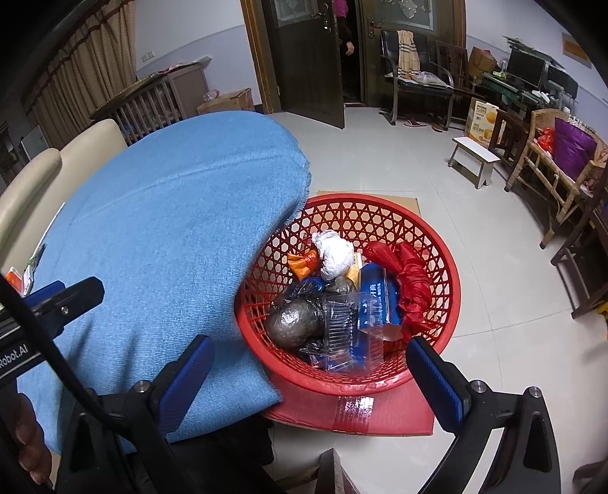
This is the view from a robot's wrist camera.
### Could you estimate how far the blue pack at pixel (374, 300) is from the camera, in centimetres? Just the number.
26.1

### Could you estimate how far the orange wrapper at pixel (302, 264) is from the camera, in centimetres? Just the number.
31.2

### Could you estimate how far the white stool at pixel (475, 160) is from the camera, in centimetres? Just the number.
104.7

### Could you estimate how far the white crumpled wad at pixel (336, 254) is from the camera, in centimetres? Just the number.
29.0

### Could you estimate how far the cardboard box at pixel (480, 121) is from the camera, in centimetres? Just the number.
128.2

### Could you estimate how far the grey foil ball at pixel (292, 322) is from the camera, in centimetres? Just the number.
23.3

